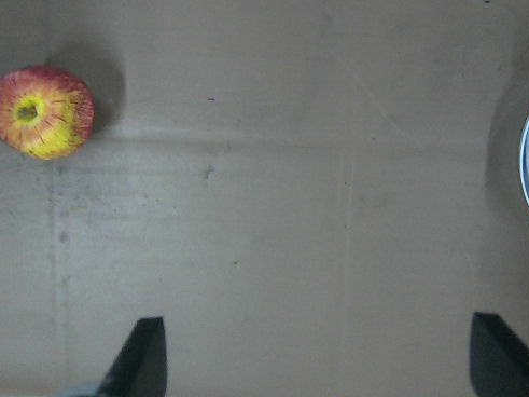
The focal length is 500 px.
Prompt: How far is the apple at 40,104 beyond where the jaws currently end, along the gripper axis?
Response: About 20.4 cm along the axis.

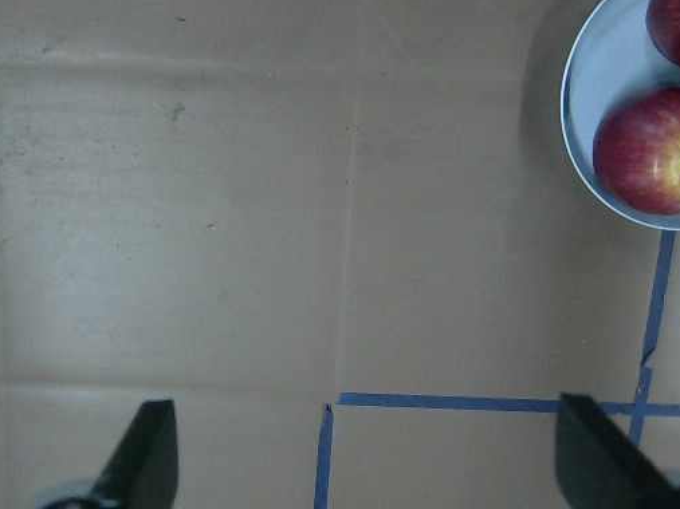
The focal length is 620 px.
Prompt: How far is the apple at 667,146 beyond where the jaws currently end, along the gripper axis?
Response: About 20.9 cm along the axis.

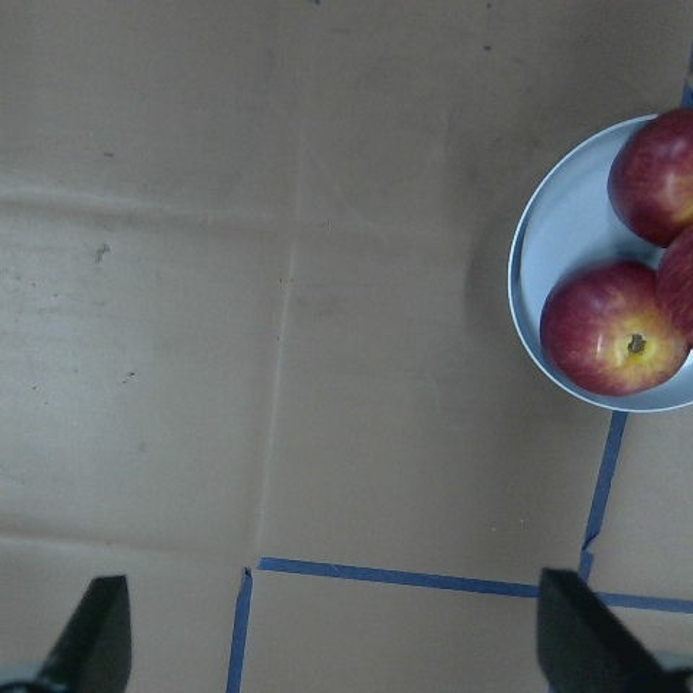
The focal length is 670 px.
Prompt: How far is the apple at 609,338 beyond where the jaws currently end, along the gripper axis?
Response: About 21.0 cm along the axis.

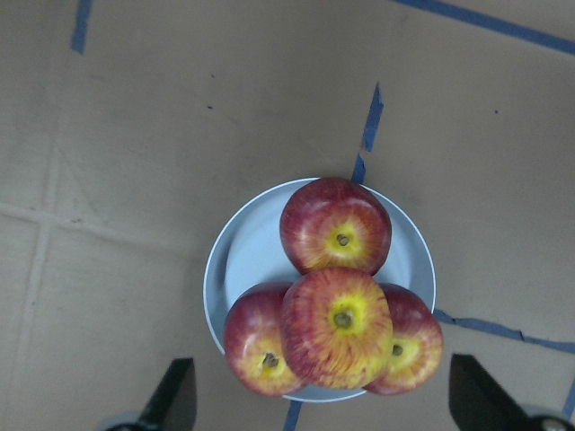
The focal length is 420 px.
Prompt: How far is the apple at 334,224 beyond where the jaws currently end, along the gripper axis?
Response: About 11.2 cm along the axis.

